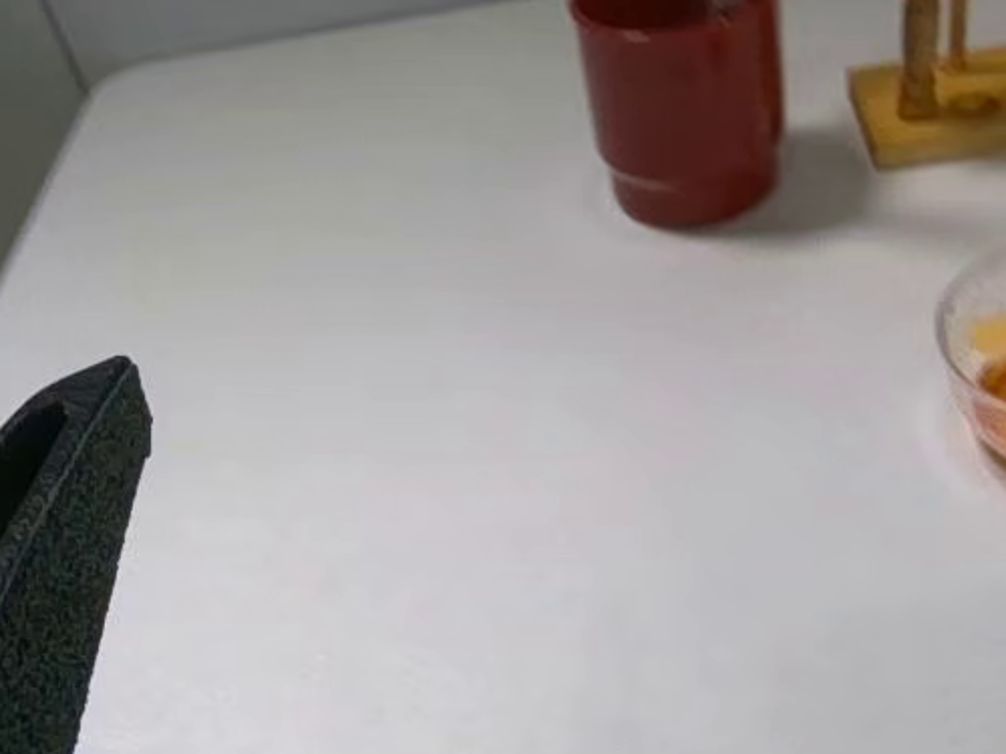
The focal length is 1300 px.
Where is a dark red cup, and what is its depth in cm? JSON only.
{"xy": [679, 61], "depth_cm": 47.0}
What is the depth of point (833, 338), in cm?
46.1
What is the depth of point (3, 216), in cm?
82.7
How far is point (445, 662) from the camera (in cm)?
38.9
